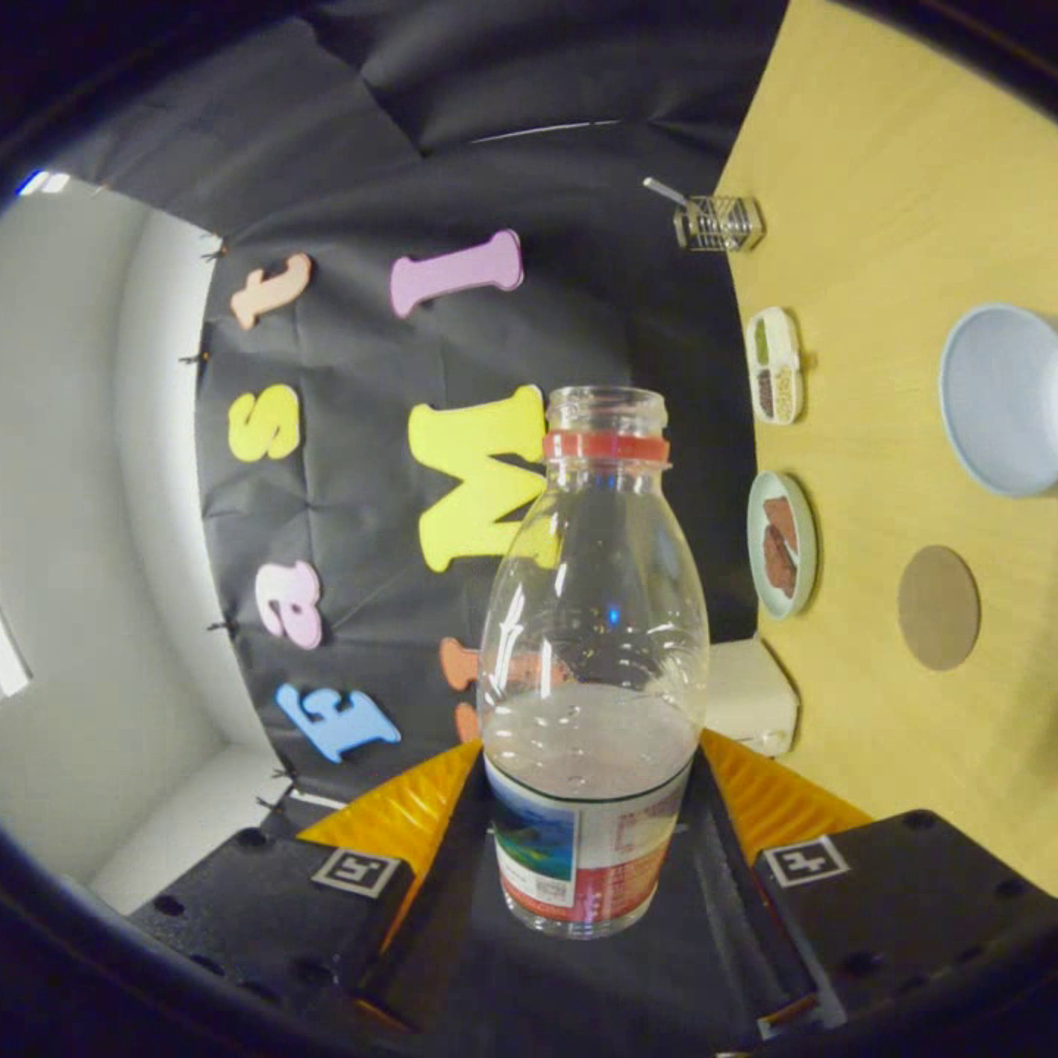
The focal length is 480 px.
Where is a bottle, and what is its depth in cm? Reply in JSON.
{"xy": [595, 637], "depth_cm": 10.2}
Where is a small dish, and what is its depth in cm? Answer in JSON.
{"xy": [783, 567], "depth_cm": 57.2}
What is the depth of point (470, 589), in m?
0.941
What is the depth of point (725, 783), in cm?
10.2
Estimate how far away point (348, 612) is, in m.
1.037
